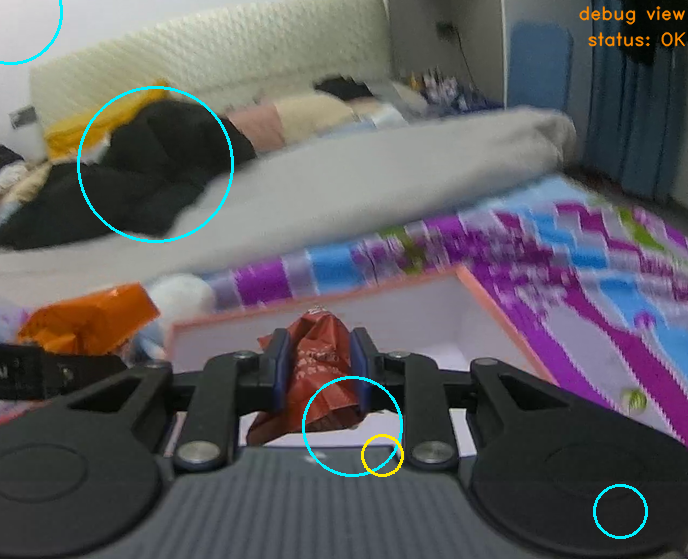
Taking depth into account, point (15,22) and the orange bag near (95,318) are 222.9 cm apart.
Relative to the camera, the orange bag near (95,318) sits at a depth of 16.3 cm.
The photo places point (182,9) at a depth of 147.4 cm.
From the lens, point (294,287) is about 60.7 cm away.
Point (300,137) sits 113.4 cm from the camera.
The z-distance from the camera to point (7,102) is 137.0 cm.
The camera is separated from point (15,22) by 117.2 cm.
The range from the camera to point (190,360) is 43.9 cm.
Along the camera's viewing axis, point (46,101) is 140.0 cm out.
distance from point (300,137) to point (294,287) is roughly 68.5 cm
